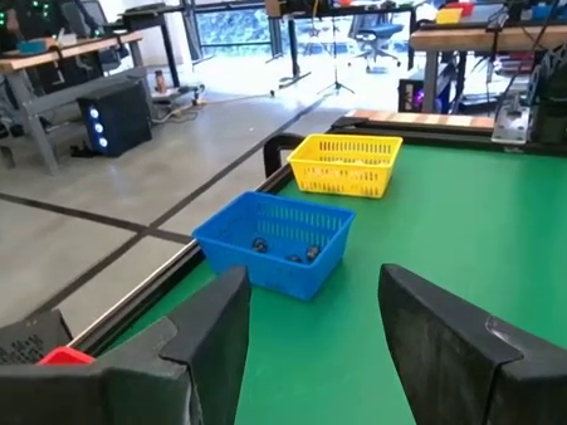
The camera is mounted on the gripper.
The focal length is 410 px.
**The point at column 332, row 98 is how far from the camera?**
It's about 3.571 metres away.

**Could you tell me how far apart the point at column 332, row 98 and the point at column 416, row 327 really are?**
Straight line: 3.657 metres.

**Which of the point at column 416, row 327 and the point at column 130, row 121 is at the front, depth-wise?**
It looks like the point at column 416, row 327 is nearer.

